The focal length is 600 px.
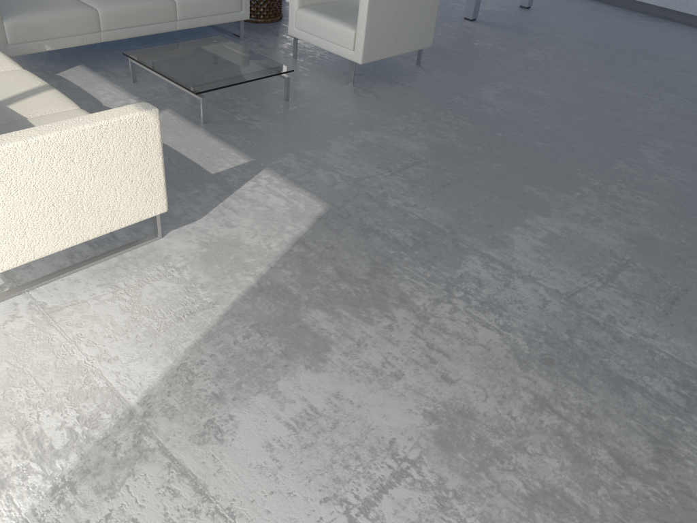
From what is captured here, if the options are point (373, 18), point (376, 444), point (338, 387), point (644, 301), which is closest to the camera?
point (376, 444)

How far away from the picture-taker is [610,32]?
6.14m

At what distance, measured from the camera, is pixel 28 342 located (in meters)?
1.99

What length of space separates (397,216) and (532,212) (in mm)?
707

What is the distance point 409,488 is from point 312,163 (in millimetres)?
1942

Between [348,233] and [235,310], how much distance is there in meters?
0.71

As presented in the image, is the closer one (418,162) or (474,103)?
(418,162)

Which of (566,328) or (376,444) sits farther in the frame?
(566,328)

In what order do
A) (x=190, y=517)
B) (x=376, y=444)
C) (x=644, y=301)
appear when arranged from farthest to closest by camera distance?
(x=644, y=301) → (x=376, y=444) → (x=190, y=517)

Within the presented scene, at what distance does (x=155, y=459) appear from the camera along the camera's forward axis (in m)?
1.69

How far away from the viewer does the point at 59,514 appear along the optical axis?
1.54 meters

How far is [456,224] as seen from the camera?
9.37 ft

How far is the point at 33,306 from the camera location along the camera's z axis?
2.13 meters

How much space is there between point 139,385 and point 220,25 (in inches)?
154

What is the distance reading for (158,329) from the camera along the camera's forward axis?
2.10m

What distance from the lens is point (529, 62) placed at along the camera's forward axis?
5042 mm

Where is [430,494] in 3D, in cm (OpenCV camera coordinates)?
(23, 65, 169)

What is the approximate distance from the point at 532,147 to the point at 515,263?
4.22ft

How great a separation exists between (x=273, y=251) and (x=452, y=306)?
2.55 feet

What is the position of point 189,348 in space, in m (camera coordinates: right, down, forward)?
(-0.54, 0.29, 2.04)

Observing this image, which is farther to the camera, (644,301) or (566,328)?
(644,301)

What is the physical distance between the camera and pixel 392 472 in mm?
1732

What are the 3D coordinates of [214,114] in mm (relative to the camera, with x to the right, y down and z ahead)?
(-794, -870, 3581)
